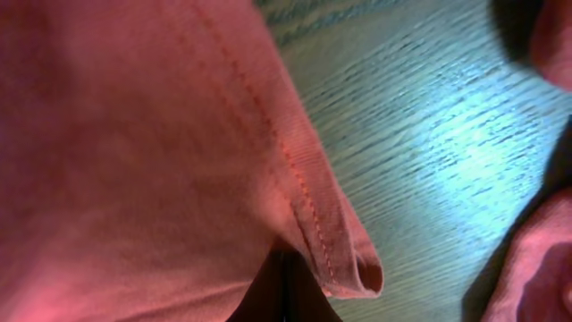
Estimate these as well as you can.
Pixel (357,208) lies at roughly 3 inches from the camera.
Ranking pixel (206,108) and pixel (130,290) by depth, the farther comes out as pixel (130,290).
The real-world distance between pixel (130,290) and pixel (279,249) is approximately 2 inches.
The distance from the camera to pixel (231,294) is 4 inches.
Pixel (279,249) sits 3 inches from the camera.
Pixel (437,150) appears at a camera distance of 3 inches.
